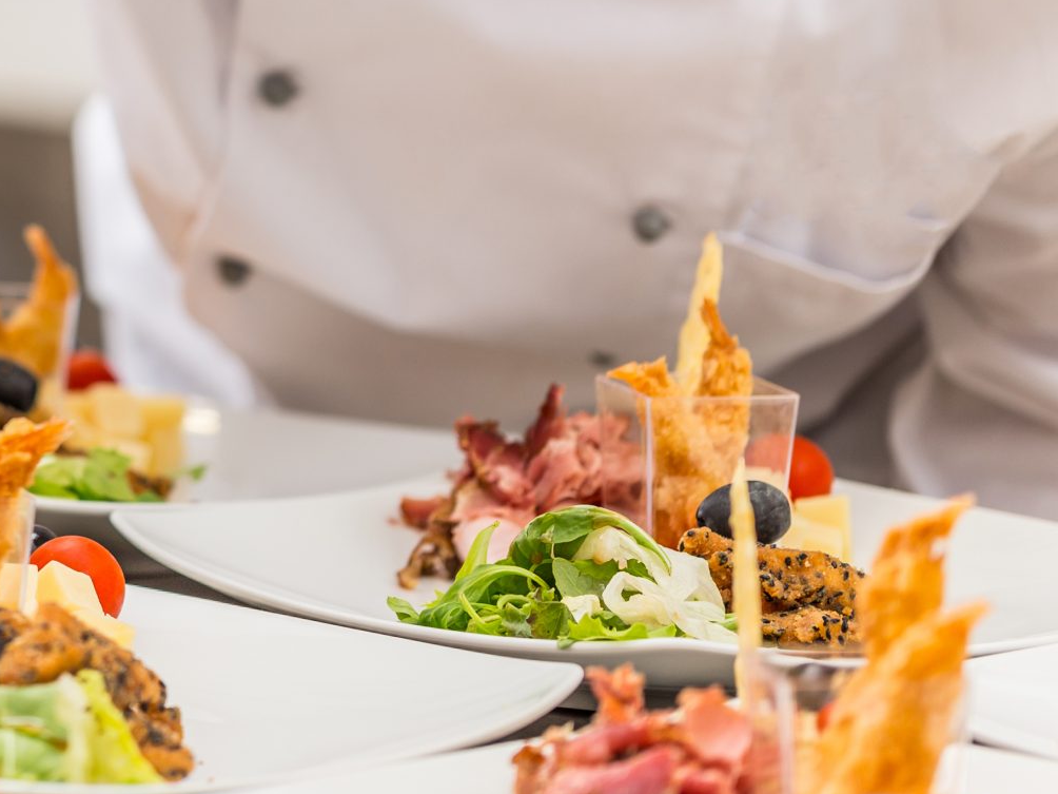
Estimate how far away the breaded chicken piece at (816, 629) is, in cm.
198.8
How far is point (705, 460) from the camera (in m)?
2.045
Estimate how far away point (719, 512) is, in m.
2.031
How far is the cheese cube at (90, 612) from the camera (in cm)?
196.2
